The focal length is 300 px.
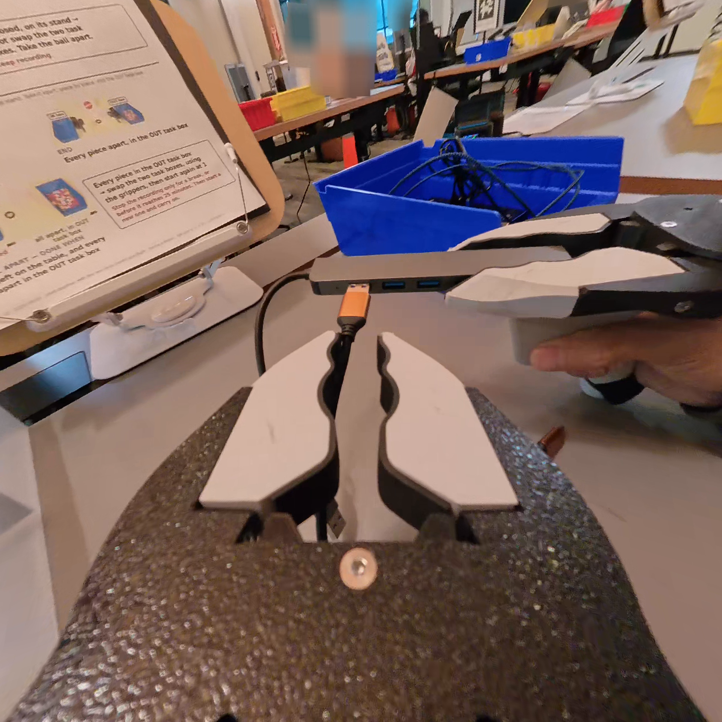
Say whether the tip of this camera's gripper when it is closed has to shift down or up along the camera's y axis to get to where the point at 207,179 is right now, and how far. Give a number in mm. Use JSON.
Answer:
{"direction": "up", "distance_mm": 182}

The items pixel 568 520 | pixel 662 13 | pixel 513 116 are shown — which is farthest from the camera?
pixel 513 116

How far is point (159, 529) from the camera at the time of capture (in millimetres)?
58

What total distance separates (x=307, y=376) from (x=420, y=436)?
4.1cm

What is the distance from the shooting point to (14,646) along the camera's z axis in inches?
6.96

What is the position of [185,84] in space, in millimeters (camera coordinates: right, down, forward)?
(-179, -283, 310)

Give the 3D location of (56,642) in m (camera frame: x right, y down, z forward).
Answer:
(-0.175, 0.162, 0.175)

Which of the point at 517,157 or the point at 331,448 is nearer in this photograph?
the point at 331,448

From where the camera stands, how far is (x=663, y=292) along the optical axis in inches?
4.62

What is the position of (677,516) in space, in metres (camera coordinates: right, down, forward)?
(0.170, 0.083, 0.163)

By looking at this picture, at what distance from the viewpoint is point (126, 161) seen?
0.285m

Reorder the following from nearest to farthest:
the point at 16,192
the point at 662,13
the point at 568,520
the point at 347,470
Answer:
the point at 568,520 < the point at 347,470 < the point at 16,192 < the point at 662,13

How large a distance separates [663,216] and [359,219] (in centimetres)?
29.6

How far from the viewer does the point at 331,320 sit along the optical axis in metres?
0.355

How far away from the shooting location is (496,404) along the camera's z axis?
233 millimetres

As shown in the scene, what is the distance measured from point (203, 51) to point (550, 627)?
49.3cm

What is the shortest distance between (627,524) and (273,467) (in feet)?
0.659

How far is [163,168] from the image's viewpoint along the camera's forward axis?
0.985 feet

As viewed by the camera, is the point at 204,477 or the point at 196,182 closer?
the point at 204,477

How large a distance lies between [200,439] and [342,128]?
2.154 m

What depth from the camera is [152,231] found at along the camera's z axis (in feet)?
0.965

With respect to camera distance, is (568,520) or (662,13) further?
(662,13)

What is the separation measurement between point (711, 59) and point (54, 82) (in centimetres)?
94.5

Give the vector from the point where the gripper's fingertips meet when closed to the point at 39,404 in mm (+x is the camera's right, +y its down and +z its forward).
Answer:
(-364, 60, 200)

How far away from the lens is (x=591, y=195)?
1.130 ft

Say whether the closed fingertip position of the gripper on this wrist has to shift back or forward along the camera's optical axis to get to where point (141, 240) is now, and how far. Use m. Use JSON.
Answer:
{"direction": "forward", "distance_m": 0.146}

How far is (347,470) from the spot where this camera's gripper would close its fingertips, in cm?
11.7
